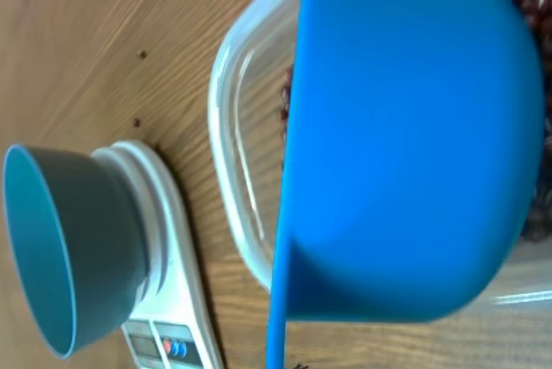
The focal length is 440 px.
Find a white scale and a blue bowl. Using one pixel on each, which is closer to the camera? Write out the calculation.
White scale: at (166, 329), depth ≈ 37.5 cm
Blue bowl: at (71, 216), depth ≈ 27.9 cm
Compare the depths: 27.9 < 37.5
Answer: blue bowl
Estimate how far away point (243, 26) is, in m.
0.162
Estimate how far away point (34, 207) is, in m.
0.392
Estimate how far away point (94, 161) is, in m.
0.331
